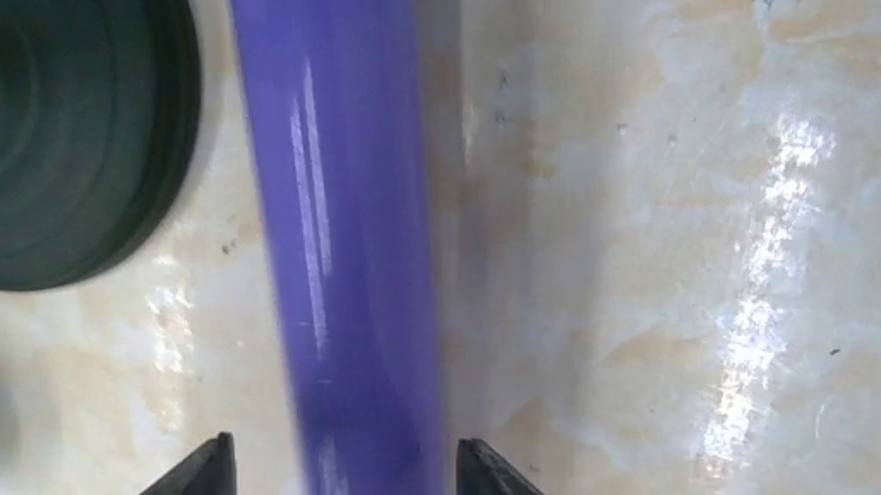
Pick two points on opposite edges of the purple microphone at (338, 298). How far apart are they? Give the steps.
Physical span: about 3.1 cm
Edges: (278, 303), (432, 292)
Apparent span = sqrt((432 - 278)^2 + (303 - 292)^2) = 154 px
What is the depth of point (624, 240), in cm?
15.9
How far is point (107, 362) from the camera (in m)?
0.207
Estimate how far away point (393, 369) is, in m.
0.148
